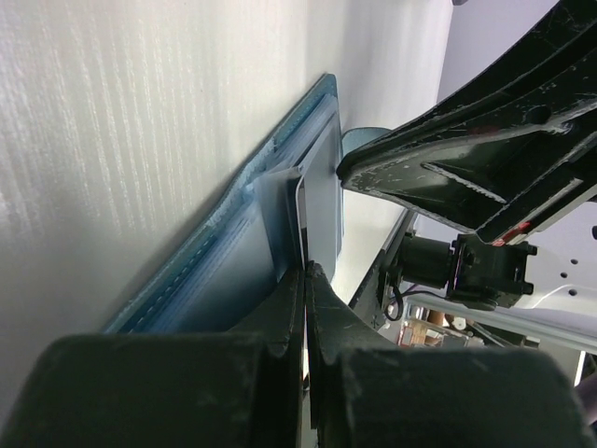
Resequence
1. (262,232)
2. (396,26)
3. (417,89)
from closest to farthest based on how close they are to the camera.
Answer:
(262,232) < (396,26) < (417,89)

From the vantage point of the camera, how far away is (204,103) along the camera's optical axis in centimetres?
9.1

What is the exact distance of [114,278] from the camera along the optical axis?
0.076m

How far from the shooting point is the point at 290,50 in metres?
0.125

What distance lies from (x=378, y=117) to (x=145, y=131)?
0.693ft

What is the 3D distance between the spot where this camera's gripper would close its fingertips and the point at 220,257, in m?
0.051

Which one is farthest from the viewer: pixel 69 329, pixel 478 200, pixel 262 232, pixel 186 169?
pixel 478 200

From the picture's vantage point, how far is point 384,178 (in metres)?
0.164

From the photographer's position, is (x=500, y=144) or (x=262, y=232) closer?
(x=262, y=232)

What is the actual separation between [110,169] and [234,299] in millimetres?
60

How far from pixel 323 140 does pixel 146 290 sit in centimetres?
9.5

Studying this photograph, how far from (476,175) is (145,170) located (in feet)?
0.490

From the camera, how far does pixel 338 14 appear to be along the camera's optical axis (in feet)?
0.516

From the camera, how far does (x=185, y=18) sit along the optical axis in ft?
0.260

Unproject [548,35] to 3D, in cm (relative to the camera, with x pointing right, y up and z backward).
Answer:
(10.2, 7.9, -15.1)

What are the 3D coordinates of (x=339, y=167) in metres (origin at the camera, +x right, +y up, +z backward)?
(0.016, 0.025, -0.163)

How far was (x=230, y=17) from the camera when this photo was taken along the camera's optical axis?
93 millimetres

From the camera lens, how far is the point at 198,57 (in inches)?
3.37

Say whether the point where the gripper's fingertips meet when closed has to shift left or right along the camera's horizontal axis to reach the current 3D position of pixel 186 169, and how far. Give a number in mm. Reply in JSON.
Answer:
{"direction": "left", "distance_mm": 30}

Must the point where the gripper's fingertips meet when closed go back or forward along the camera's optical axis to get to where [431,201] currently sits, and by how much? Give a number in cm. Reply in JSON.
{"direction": "forward", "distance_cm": 3.3}

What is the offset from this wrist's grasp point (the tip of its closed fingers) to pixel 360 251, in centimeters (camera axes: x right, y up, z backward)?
(4.7, -0.3, -15.4)

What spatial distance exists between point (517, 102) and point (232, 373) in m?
0.162

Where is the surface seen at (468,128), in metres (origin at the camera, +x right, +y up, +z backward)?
(0.069, 0.040, -0.150)

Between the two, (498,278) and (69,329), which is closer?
(69,329)

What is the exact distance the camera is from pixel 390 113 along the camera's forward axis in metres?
0.294

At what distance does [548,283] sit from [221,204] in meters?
0.416

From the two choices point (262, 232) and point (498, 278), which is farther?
point (498, 278)
